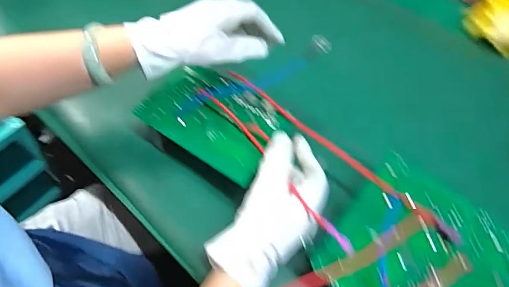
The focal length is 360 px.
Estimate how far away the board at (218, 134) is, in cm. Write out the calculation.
Endpoints: (140, 101), (254, 176)
Real span: about 15.8 cm
Span in the image = sqrt((254 - 140)^2 + (176 - 101)^2) = 136 px
Distance = focal length * real span / span in the image = 360 * 15.8 / 136 = 41.8 cm
